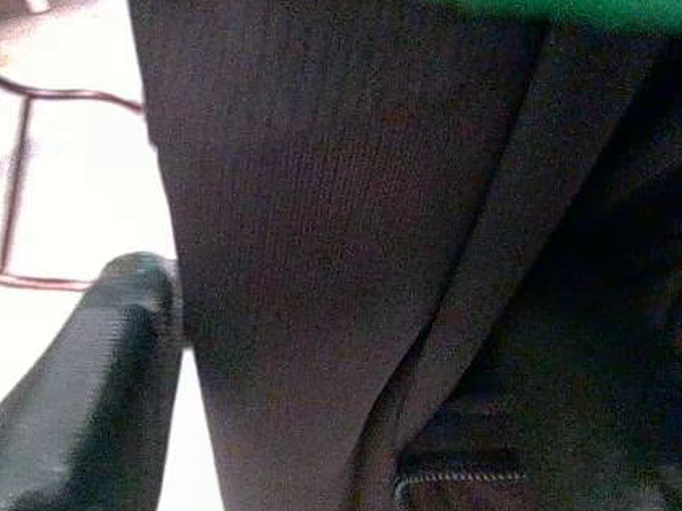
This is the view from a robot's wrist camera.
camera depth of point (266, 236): 0.08 m
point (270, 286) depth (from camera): 0.08 m
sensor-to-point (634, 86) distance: 0.07 m
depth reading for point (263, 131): 0.07 m
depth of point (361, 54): 0.06 m
